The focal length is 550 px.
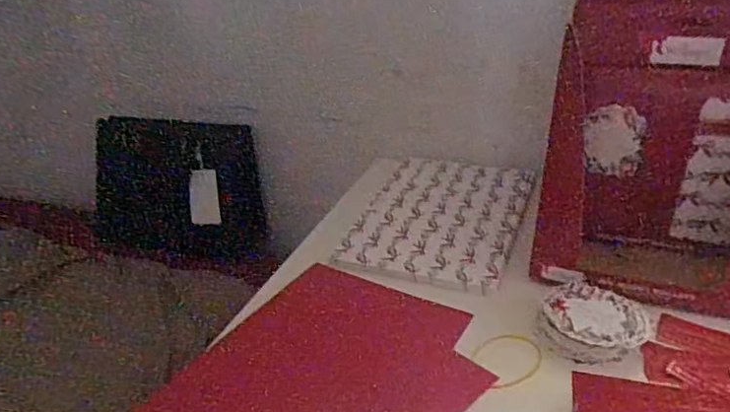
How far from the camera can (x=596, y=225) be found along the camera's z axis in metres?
0.544

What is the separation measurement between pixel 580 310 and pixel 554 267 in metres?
0.073

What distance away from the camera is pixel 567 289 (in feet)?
1.579

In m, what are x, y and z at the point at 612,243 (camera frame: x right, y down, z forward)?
(0.244, 0.037, 0.544)

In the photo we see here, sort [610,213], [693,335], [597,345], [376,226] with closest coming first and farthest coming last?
[597,345] < [693,335] < [610,213] < [376,226]

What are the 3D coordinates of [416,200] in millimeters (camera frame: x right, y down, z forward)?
(63, -7, 671)

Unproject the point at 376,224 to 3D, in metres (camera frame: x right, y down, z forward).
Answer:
(0.014, 0.021, 0.626)

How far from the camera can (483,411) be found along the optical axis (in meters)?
0.401

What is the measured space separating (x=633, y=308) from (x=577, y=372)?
7.9 centimetres

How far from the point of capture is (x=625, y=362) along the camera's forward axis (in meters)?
0.437

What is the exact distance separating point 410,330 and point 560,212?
0.190 metres

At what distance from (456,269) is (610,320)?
0.501 feet

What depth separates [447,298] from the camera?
1.702 feet

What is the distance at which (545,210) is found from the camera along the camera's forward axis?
0.544m

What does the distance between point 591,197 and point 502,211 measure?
121 millimetres

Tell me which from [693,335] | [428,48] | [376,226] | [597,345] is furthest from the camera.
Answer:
[428,48]

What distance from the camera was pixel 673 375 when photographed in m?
0.424

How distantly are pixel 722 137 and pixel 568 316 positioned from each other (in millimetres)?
222

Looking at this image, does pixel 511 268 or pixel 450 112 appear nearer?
pixel 511 268

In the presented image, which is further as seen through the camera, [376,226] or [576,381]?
[376,226]

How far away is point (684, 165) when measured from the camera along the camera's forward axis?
0.515 meters

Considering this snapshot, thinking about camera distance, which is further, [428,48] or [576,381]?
[428,48]

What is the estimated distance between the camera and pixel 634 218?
538 millimetres
